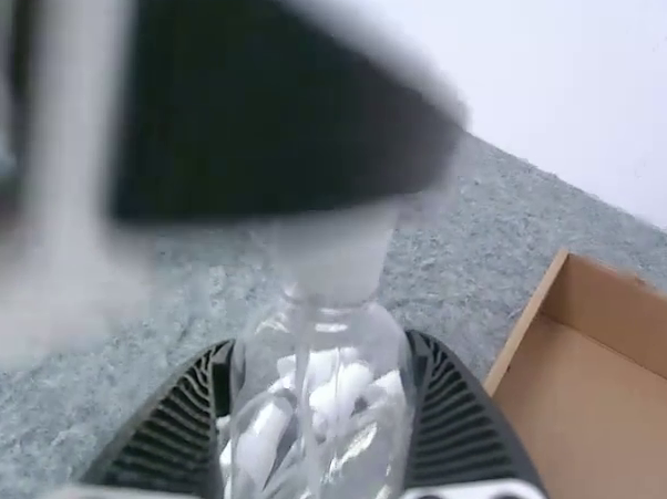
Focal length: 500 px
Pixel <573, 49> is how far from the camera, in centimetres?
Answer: 40.5 centimetres.
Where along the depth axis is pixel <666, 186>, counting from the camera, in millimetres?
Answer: 418 millimetres.
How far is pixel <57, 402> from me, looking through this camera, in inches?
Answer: 9.5 inches.
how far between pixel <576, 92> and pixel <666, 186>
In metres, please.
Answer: 0.110 metres.
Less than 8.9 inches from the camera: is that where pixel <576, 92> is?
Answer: No.
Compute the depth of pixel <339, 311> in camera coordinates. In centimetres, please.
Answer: 11.5 centimetres.
